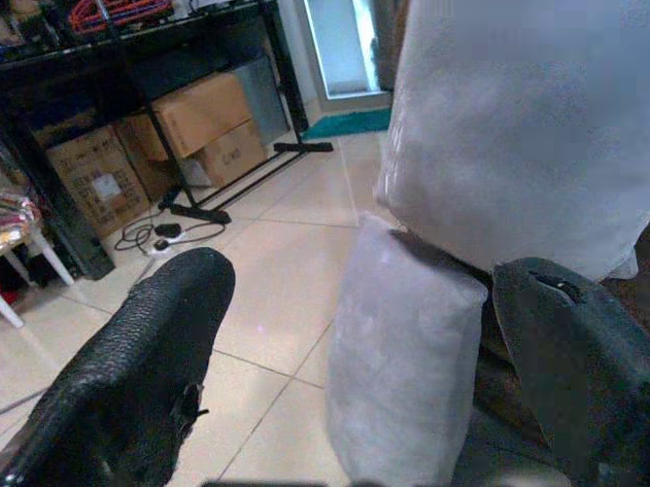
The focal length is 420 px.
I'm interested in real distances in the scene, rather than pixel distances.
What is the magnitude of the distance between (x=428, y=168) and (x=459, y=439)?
341 millimetres

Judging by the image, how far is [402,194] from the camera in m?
0.416

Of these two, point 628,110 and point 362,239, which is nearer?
point 628,110

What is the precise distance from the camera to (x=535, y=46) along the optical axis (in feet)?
0.887

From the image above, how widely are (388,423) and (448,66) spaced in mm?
406

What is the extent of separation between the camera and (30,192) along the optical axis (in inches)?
51.64

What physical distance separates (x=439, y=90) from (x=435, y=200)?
3.86 inches

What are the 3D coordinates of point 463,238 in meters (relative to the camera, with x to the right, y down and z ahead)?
(0.129, -0.005, 0.389)

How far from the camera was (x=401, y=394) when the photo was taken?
488mm

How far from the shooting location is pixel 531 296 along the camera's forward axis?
0.248ft

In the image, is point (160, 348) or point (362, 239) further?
point (362, 239)

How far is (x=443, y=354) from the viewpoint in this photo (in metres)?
0.440

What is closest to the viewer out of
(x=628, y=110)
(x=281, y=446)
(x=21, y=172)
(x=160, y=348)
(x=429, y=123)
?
(x=160, y=348)

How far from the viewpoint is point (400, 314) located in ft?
1.553

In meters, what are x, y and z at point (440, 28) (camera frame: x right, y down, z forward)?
(0.087, -0.161, 0.310)

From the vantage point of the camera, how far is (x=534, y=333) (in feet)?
0.271

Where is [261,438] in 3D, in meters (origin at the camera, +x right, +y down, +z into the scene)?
(-0.116, 0.357, 0.767)

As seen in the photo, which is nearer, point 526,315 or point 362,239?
point 526,315

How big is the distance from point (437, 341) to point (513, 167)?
205 millimetres

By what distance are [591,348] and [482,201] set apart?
0.299 metres

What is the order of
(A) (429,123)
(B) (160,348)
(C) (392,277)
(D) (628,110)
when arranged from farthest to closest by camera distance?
1. (C) (392,277)
2. (A) (429,123)
3. (D) (628,110)
4. (B) (160,348)

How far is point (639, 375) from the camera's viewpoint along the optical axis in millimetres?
60

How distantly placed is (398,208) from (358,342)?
7.47 inches
